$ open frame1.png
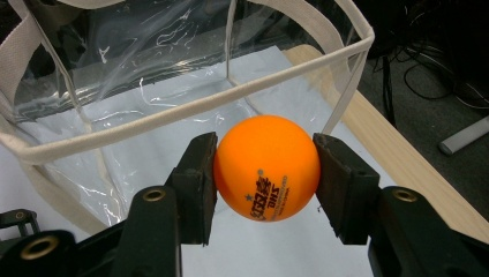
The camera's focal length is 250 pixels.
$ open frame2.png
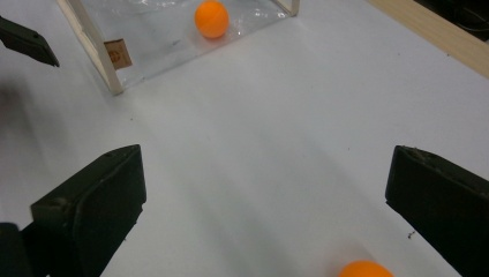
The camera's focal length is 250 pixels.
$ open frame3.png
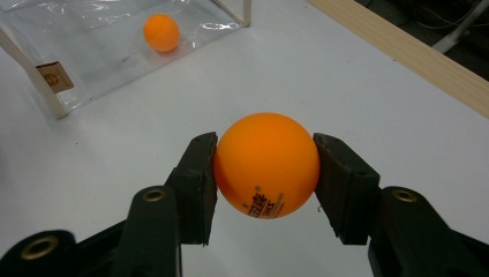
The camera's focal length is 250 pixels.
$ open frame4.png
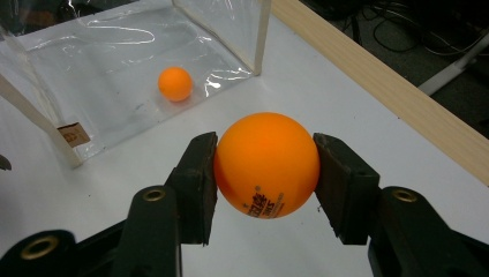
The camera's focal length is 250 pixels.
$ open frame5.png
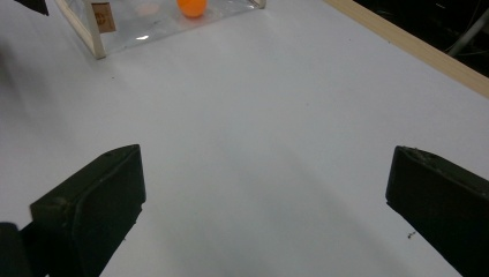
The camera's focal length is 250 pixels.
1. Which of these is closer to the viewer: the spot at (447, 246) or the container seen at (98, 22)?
The spot at (447, 246).
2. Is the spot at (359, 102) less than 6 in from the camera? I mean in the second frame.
Nope.
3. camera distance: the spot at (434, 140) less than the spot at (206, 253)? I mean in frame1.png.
Nope.
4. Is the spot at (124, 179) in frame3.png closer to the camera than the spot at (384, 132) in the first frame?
Yep.
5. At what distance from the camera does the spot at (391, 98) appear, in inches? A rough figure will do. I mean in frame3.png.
11 in.
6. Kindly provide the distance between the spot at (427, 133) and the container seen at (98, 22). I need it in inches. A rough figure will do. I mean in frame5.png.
14 in.
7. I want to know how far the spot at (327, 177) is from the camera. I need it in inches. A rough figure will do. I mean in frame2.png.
9 in.
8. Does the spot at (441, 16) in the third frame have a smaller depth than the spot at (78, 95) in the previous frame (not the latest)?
Nope.
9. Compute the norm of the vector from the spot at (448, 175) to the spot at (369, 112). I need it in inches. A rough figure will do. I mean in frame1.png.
39 in.
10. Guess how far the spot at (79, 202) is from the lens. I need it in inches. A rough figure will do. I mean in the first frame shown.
6 in.
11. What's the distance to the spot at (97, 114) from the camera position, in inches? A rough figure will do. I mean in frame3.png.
10 in.
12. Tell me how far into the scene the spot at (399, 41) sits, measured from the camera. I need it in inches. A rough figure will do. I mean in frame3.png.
14 in.
